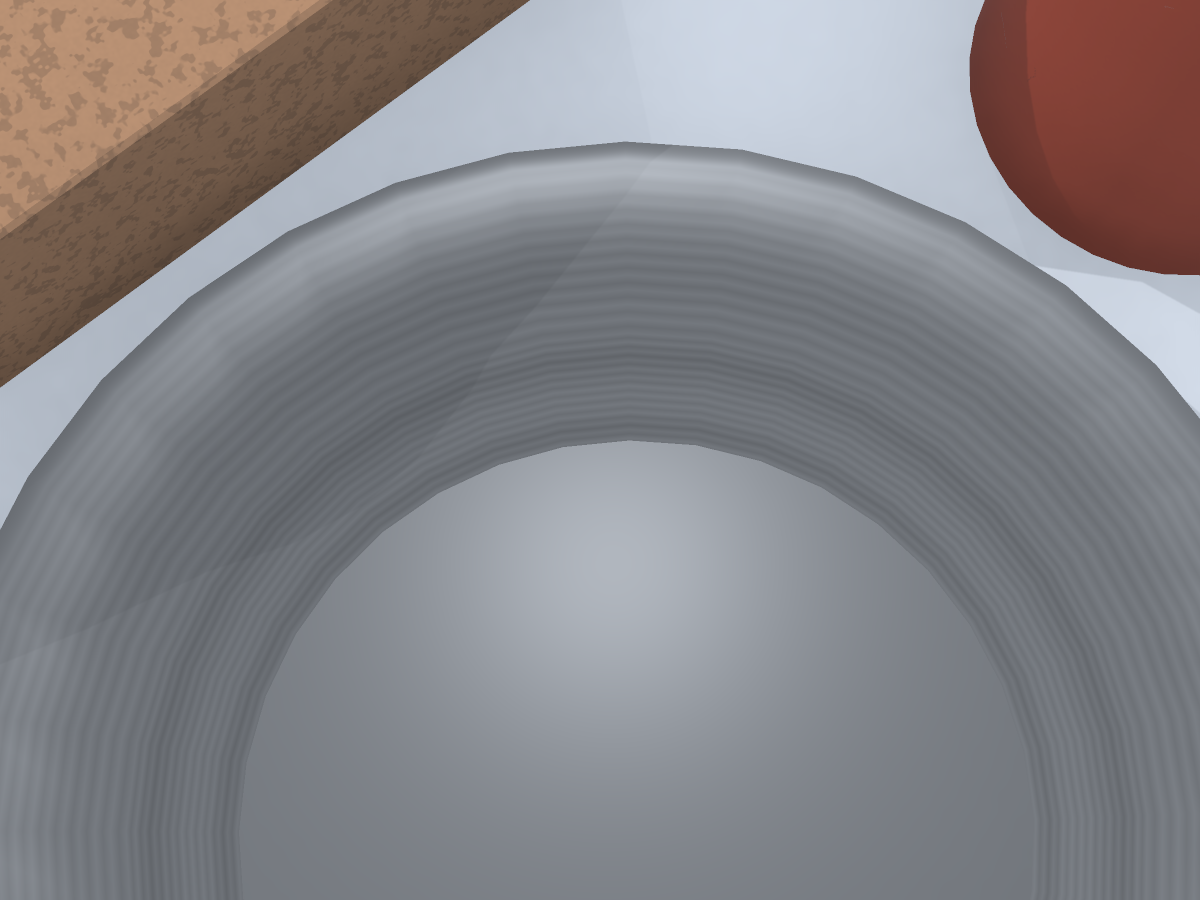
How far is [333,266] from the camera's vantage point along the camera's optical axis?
328 millimetres

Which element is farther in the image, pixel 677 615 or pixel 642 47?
pixel 642 47

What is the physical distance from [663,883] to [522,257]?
0.308 feet

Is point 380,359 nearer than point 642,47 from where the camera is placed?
Yes

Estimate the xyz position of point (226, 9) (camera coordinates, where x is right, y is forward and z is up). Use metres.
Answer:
(-0.051, 0.305, 0.060)

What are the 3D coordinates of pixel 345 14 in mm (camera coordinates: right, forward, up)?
(-36, 312, 61)

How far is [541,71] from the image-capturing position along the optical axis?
0.351 meters

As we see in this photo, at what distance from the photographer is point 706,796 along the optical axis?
321mm

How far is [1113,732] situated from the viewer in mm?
318

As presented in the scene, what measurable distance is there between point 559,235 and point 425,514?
0.046m

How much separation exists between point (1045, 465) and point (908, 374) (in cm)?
2.4

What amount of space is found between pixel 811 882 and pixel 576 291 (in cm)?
9.3

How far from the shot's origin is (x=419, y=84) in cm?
35.1

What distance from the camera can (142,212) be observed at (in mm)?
321

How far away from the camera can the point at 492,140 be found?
1.144 feet

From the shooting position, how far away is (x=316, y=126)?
33.8 cm

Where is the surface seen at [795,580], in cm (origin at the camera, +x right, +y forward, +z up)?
(2.9, 32.8, -1.9)

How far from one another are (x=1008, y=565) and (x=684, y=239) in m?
0.068

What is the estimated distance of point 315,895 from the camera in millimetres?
317

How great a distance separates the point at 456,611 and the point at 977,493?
79 mm
